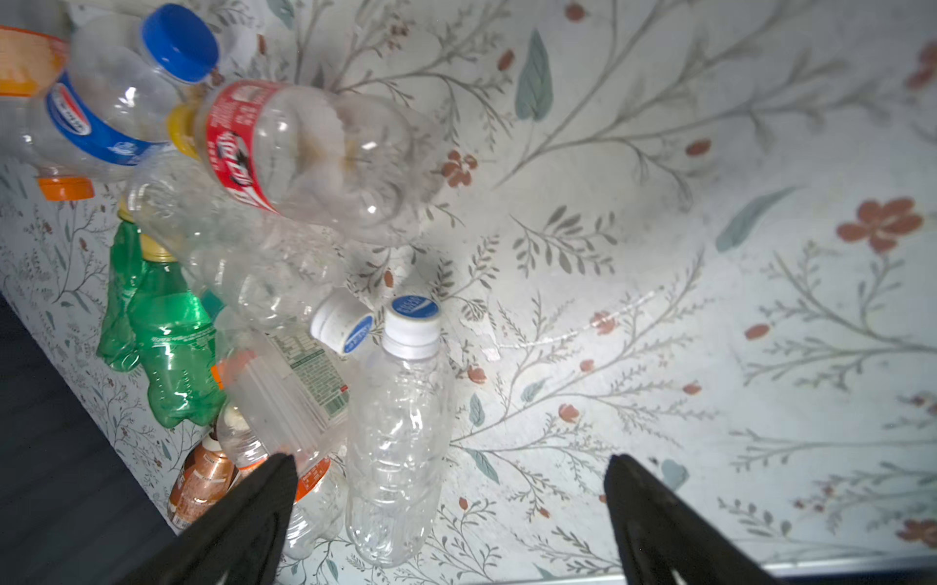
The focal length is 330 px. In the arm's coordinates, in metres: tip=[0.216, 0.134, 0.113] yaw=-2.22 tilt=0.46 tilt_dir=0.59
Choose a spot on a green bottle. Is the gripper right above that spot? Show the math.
Green bottle: at (171, 321)
Where the gripper would land: (527, 325)
Error right in the image ≈ -0.257 m
Error up in the image ≈ -0.025 m
Image right, in the arm's axes = (cos(yaw), sin(yaw)) = (cos(-2.22), sin(-2.22)) = (-0.605, -0.797)
Image up, in the arm's axes = (-sin(yaw), cos(yaw)) = (0.797, -0.605)
Move = error right × image right + error up × image up = -0.257 × (-0.605, -0.797) + (-0.025) × (0.797, -0.605) = (0.136, 0.220) m
New position = tip + move = (0.216, 0.134) + (0.136, 0.220) = (0.352, 0.354) m
Distance to move = √(0.136² + 0.220²) = 0.259 m
Lined up (within 0.02 m)? 0.259 ≥ 0.02, so no
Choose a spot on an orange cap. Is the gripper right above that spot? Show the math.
Orange cap: at (73, 191)
Where the gripper would land: (527, 325)
Error right in the image ≈ -0.376 m
Error up in the image ≈ 0.061 m
Image right, in the arm's axes = (cos(yaw), sin(yaw)) = (cos(-2.22), sin(-2.22)) = (-0.605, -0.797)
Image up, in the arm's axes = (-sin(yaw), cos(yaw)) = (0.797, -0.605)
Move = error right × image right + error up × image up = -0.376 × (-0.605, -0.797) + 0.061 × (0.797, -0.605) = (0.276, 0.263) m
New position = tip + move = (0.216, 0.134) + (0.276, 0.263) = (0.492, 0.397) m
Distance to move = √(0.276² + 0.263²) = 0.381 m
Lined up (within 0.02 m)? 0.381 ≥ 0.02, so no
